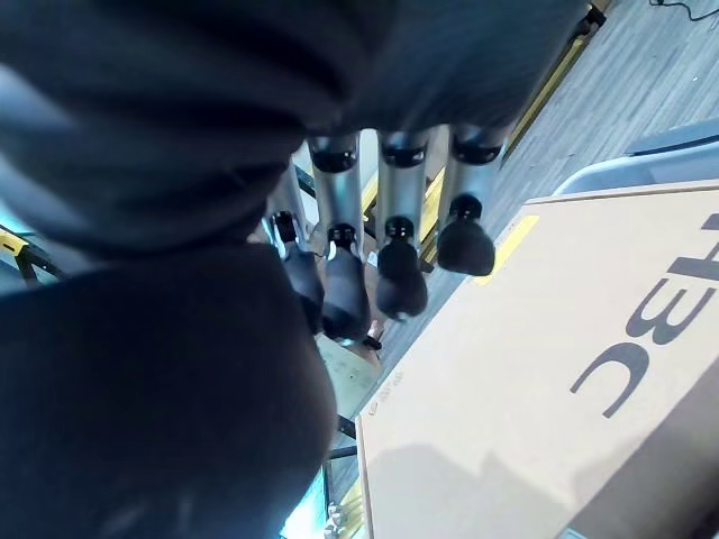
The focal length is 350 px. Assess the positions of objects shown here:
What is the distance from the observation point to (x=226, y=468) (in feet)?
0.277

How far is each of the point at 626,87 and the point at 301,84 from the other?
182.7cm

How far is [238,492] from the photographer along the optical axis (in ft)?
0.282

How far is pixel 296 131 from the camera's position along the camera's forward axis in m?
0.069

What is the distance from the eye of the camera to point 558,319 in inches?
11.79

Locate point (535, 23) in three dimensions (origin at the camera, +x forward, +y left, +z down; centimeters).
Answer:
(6.1, -3.3, -4.5)

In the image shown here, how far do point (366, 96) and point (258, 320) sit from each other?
0.056m

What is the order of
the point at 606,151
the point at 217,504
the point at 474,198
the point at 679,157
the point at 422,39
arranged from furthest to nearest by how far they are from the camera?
the point at 606,151 > the point at 679,157 > the point at 474,198 > the point at 217,504 > the point at 422,39

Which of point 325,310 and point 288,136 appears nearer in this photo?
point 288,136

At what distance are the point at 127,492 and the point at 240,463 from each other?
2.4 centimetres

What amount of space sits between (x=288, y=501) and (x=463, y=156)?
10.8 cm

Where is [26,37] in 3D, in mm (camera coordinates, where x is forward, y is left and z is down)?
(68, 62, -49)

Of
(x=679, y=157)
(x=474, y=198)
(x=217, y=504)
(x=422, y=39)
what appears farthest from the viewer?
(x=679, y=157)

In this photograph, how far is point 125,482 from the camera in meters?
0.078

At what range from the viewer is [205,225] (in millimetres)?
67

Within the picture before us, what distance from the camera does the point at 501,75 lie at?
71mm

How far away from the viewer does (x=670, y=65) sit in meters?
1.182

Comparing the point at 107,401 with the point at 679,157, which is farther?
the point at 679,157

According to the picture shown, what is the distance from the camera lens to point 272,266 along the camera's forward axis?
78mm

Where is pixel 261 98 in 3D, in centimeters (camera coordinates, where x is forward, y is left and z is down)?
(6.2, 1.4, -3.3)

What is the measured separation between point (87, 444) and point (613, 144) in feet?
5.213

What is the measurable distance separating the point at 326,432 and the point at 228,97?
84 mm
